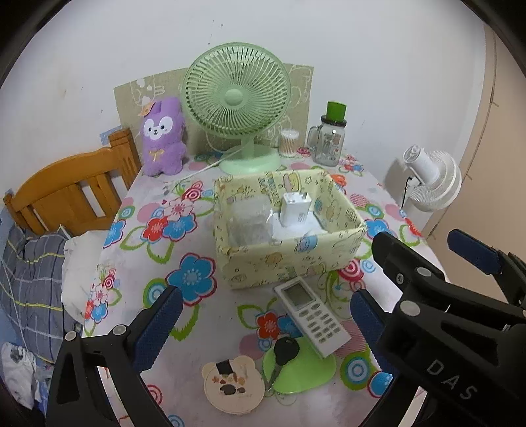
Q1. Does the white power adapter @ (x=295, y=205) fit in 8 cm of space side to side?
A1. yes

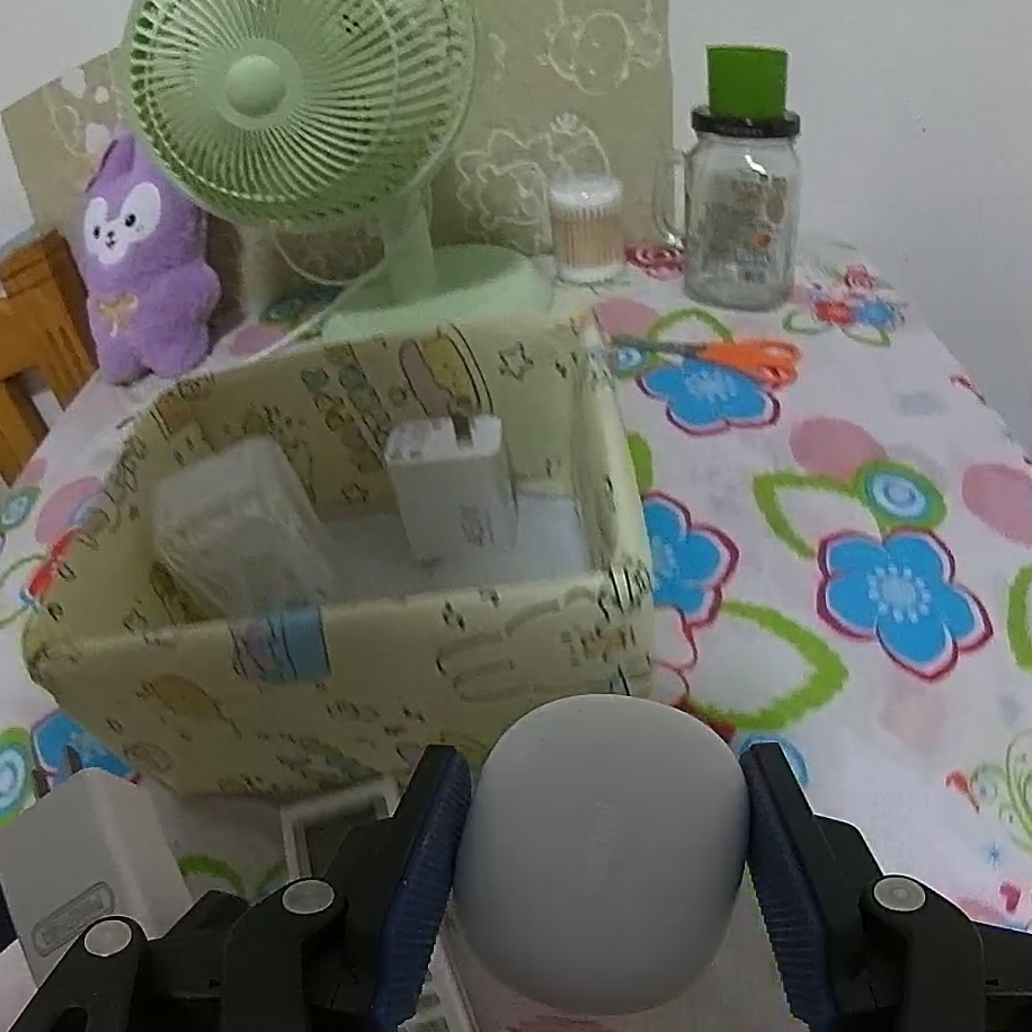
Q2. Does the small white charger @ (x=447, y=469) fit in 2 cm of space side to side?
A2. no

